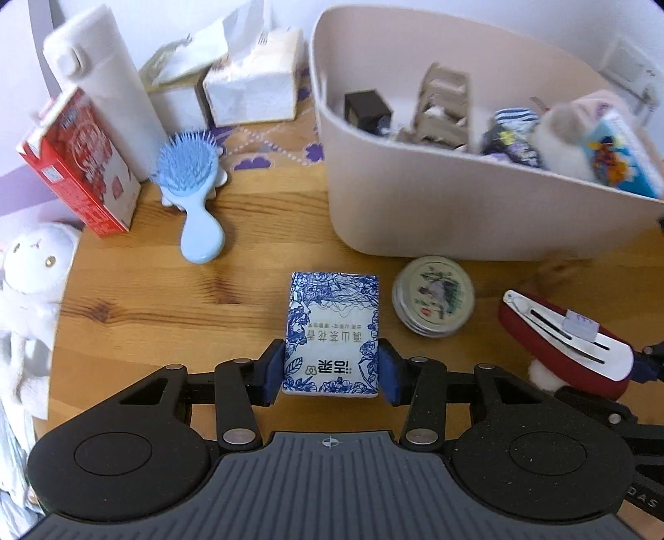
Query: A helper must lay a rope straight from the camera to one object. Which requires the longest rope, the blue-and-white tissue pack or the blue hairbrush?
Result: The blue hairbrush.
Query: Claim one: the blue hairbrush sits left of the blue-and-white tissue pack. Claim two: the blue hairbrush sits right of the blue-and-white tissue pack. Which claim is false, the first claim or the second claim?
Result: The second claim.
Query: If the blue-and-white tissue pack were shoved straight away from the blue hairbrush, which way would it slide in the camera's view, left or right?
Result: Right.
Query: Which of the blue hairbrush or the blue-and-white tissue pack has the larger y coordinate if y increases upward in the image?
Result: The blue hairbrush.
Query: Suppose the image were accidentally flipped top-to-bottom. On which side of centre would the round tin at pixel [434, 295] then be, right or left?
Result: Right.
